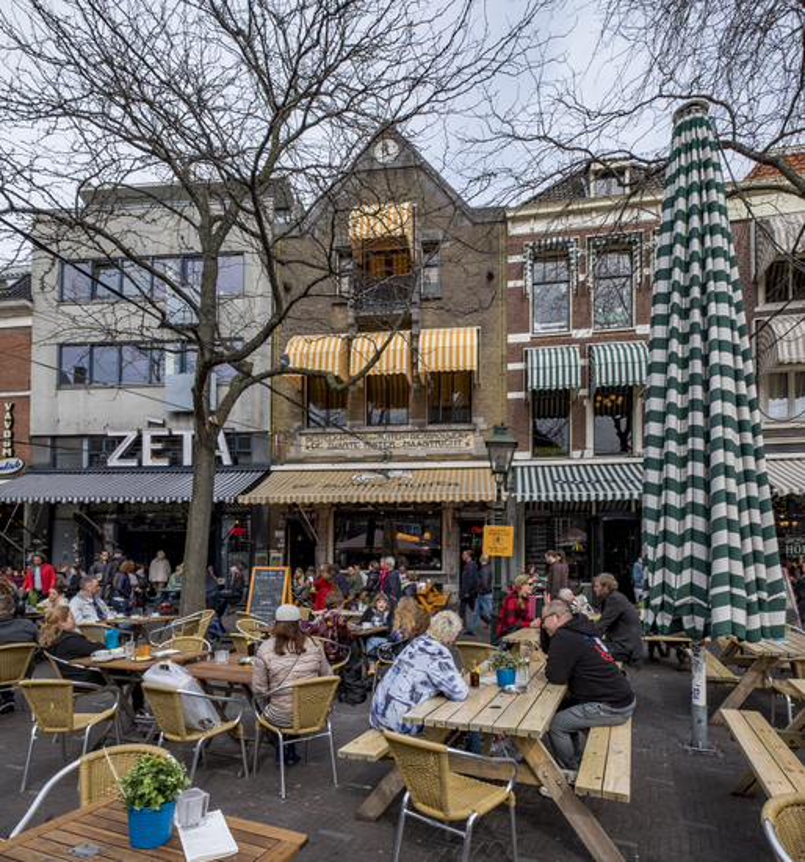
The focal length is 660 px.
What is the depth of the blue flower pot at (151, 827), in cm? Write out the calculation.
Edge pixels: (175, 799), (132, 847)
Actual span ≈ 25.5 cm
Span in the image = √((175 − 132)² + (847 − 799)²) = 64 px
Distance = focal length × actual span / span in the image = 660 × 25.5 / 64 = 263.0 cm
